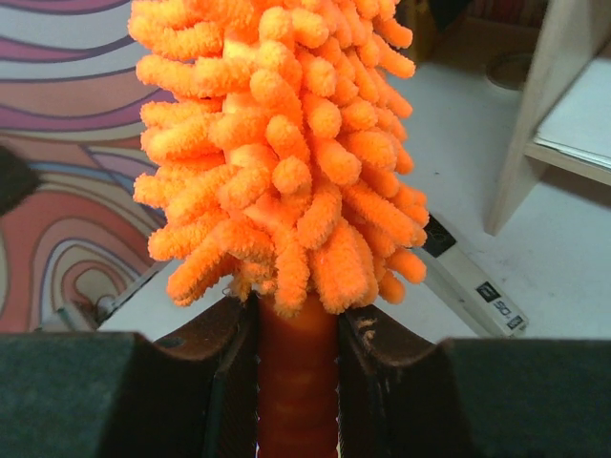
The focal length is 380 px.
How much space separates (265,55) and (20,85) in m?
0.346

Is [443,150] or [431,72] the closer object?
[443,150]

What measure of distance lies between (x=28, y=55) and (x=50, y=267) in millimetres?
212

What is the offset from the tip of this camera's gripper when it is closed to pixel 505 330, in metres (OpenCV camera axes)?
(0.157, 0.058, 0.141)

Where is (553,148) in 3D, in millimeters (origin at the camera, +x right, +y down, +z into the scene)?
(175, -60, 263)

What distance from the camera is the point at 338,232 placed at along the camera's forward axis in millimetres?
86

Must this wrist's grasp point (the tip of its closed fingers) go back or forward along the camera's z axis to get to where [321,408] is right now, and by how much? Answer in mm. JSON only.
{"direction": "back", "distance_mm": 57}

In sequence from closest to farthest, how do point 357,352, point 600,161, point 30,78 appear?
point 357,352 → point 600,161 → point 30,78

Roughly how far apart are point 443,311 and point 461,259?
0.056m

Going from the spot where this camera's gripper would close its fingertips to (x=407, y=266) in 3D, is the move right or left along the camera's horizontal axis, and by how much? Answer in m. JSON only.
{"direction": "right", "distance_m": 0.030}

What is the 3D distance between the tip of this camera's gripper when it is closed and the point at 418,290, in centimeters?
23.9

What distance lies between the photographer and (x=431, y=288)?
357 mm

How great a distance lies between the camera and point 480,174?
16.61 inches

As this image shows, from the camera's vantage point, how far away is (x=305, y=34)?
0.258ft

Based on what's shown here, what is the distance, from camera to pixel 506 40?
0.548 m

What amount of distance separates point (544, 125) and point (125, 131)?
15.23 inches

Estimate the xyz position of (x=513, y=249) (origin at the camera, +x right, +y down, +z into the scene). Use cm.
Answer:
(20.1, 1.6, 36.3)

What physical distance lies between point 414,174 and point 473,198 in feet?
0.234

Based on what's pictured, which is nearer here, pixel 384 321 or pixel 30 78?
pixel 384 321

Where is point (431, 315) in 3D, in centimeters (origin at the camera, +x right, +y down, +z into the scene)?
(11.5, 7.5, 34.3)

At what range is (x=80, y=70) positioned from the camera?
0.344 m

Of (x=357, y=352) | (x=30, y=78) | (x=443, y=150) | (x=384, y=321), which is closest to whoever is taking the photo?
(x=357, y=352)

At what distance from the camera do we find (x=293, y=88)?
3.21 inches

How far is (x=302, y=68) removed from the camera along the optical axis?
0.082 metres

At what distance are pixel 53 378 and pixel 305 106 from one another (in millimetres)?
69

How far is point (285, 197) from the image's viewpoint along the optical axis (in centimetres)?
8.2
